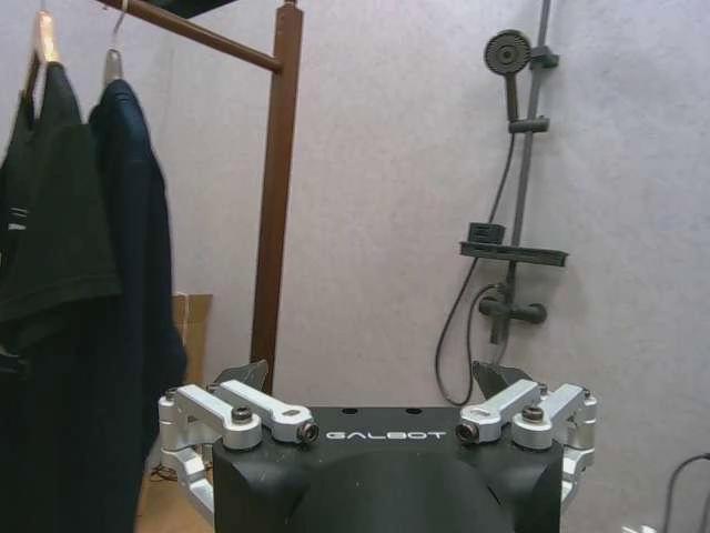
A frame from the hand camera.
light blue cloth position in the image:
not visible
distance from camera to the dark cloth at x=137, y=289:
0.44 m
